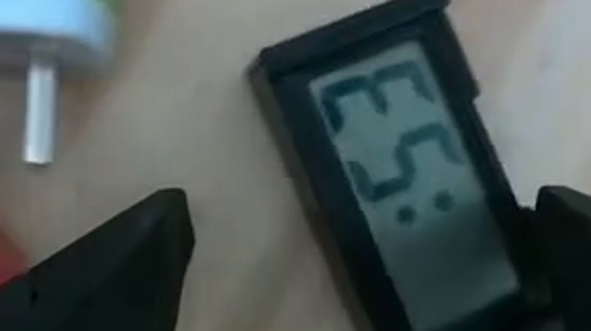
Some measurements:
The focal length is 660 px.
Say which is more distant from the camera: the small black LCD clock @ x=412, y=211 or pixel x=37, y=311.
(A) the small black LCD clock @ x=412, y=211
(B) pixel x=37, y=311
(A)

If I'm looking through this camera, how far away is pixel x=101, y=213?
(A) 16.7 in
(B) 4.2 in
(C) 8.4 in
(B)

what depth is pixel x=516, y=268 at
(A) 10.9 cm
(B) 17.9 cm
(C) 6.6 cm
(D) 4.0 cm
(A)

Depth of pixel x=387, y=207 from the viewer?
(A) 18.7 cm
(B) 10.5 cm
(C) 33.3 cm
(B)

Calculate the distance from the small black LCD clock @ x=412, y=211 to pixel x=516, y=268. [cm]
2.0 cm

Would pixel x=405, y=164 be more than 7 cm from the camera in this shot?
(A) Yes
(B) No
(A)

